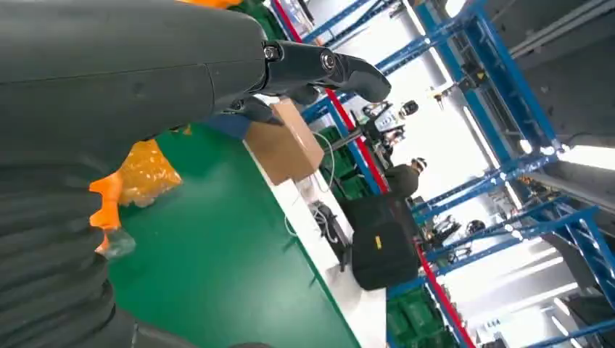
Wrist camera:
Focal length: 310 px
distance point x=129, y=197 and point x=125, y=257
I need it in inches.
About 2.8 in.

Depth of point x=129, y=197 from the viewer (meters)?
I'd say 0.372 m.

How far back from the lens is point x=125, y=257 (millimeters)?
358 mm from the camera.

